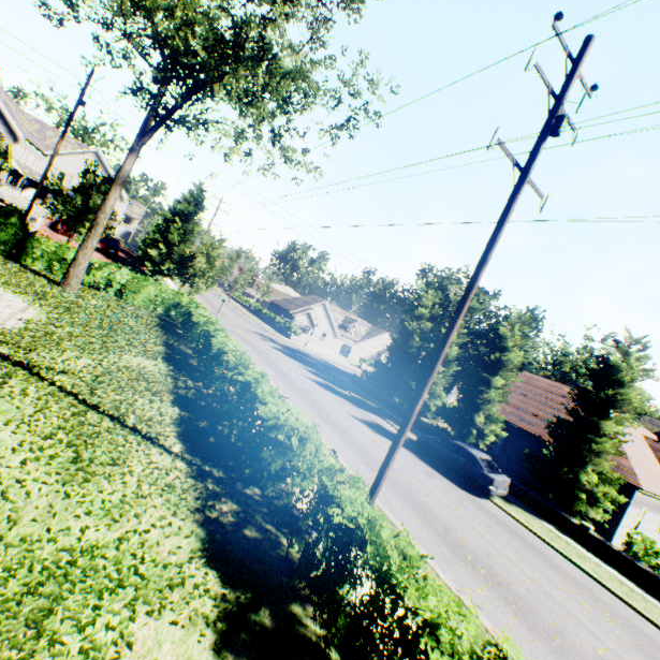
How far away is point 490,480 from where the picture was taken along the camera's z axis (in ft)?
50.8

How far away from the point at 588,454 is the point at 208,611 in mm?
20025

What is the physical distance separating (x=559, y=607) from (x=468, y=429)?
14279 mm

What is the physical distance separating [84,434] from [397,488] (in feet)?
31.7

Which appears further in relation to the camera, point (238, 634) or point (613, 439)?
point (613, 439)

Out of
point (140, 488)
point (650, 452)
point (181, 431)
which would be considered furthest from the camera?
point (650, 452)

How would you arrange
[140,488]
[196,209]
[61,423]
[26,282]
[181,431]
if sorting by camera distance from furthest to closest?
1. [196,209]
2. [26,282]
3. [181,431]
4. [61,423]
5. [140,488]

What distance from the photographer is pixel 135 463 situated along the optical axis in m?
6.99

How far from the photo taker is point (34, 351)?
9805 millimetres

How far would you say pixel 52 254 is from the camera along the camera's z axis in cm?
1979

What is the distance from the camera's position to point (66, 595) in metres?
4.14

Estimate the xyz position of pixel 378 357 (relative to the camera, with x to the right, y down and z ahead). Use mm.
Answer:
(9453, 5496, 66537)

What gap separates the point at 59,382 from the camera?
8812mm

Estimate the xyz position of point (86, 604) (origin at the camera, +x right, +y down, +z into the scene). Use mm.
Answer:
(-2852, 3227, 4062)

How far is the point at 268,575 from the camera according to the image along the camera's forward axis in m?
5.79

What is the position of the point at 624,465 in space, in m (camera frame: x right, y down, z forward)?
(16.33, 7.52, 18.78)

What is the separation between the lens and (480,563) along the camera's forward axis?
31.2 ft

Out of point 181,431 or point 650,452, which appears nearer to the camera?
point 181,431

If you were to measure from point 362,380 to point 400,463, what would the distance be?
16.5 metres

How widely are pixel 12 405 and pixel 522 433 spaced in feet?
84.3

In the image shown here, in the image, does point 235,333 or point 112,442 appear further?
point 235,333

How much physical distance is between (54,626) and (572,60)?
12626 millimetres

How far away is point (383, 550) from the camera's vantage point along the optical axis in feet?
15.5
